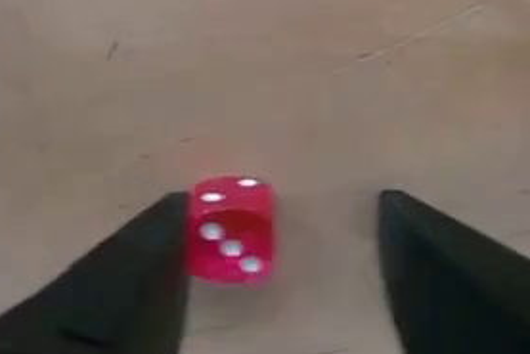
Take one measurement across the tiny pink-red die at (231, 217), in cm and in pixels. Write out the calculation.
True span ≈ 1.7 cm
Opposite edges: (231, 177), (231, 282)
Span in pixels = 282 − 177 = 105 px
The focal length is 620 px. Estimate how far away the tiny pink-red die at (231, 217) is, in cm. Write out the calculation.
Distance from the camera = focal length × true span ÷ span in pixels = 620 × 1.7 ÷ 105 = 10.0 cm
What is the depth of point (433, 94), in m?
0.101
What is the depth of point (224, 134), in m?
0.103
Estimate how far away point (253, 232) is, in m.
0.099
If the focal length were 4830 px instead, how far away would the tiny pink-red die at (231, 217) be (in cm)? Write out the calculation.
Distance from the camera = focal length × true span ÷ span in pixels = 4830 × 1.7 ÷ 105 = 78.2 cm
